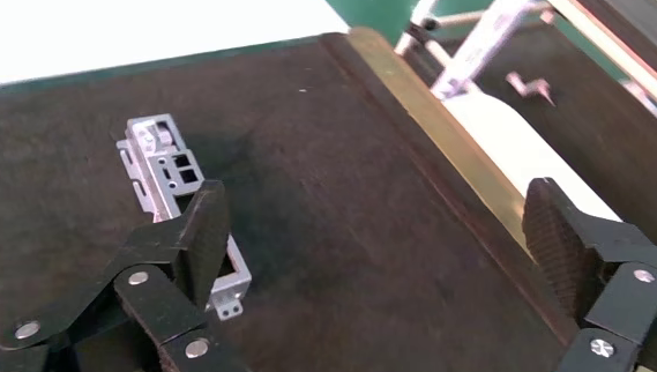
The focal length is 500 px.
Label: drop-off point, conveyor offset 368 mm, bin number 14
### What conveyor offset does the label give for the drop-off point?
The label gives a conveyor offset of 368 mm.

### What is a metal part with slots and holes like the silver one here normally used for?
A part like that is normally used as a bracket or frame to mount or hold other components.

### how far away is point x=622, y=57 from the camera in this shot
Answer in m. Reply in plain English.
Along the camera's viewing axis, point x=622, y=57 is 0.826 m out.

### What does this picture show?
A black two-fingered gripper is open above a dark work surface, with a silver metal bracket with slots and holes lying near its left finger.

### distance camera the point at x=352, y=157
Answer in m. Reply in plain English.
The distance from the camera to the point at x=352, y=157 is 0.379 m.

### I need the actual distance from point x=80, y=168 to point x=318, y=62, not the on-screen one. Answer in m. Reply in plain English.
Straight-line distance, point x=80, y=168 to point x=318, y=62: 0.206 m.

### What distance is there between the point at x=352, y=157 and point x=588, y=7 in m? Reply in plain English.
The vector from the point at x=352, y=157 to point x=588, y=7 has a length of 0.704 m.

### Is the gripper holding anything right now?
The gripper's fingers are spread wide apart and there is nothing gripped between them.

